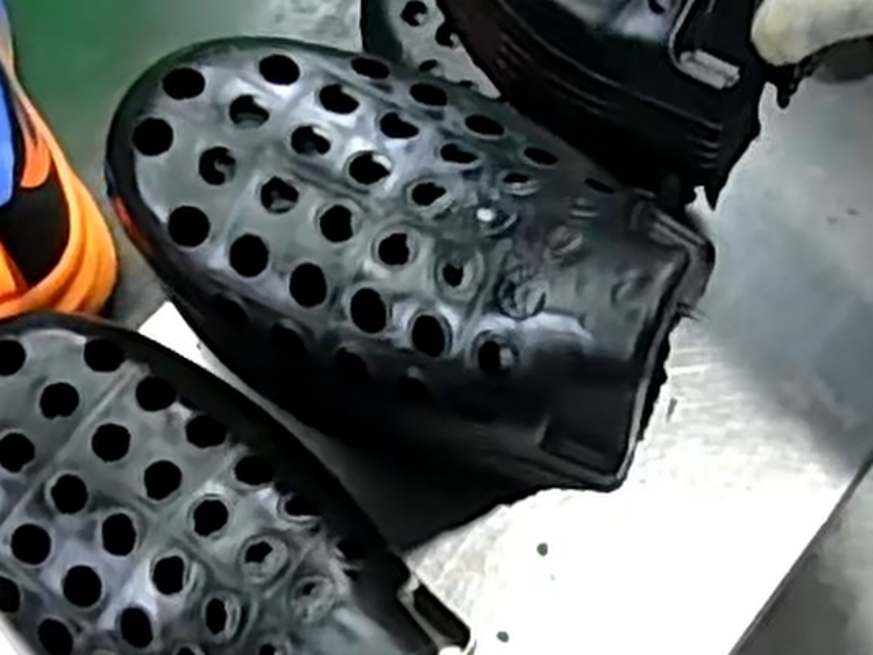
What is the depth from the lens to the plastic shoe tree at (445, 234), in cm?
29.0
